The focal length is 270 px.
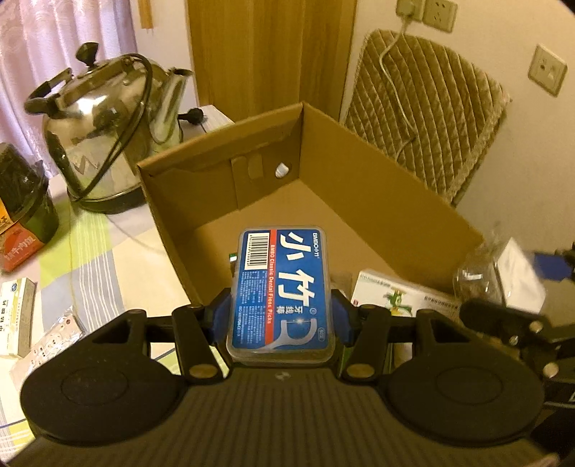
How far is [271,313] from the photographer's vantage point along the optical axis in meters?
0.13

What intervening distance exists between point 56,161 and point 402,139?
2.467ft

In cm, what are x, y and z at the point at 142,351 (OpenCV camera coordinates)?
(-4.1, 3.6, 6.6)

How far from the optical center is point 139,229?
0.34 m

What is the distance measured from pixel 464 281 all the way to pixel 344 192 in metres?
0.22

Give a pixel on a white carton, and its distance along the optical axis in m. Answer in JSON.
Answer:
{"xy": [395, 297], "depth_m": 0.233}

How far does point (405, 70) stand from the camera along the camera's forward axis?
532 mm

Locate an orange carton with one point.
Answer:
(21, 216)

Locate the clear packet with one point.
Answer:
[509,280]

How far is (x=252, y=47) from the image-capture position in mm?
516

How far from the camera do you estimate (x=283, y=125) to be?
0.30 metres

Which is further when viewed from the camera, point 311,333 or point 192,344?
point 311,333

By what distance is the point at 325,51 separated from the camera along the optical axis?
641mm

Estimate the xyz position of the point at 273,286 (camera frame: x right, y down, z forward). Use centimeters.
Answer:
(-0.4, 3.0, 13.8)

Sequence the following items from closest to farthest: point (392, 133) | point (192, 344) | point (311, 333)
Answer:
point (192, 344), point (311, 333), point (392, 133)

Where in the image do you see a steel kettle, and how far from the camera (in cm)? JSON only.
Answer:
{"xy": [107, 132], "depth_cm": 27.2}

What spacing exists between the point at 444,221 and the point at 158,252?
12.79 inches

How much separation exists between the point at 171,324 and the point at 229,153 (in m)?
0.23

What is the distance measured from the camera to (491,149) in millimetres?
490

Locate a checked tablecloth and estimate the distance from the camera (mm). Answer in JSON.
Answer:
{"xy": [91, 244], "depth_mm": 320}

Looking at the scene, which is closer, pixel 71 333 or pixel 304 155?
pixel 71 333

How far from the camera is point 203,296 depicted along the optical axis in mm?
281

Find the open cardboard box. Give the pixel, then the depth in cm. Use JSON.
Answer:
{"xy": [377, 187], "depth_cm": 26.8}
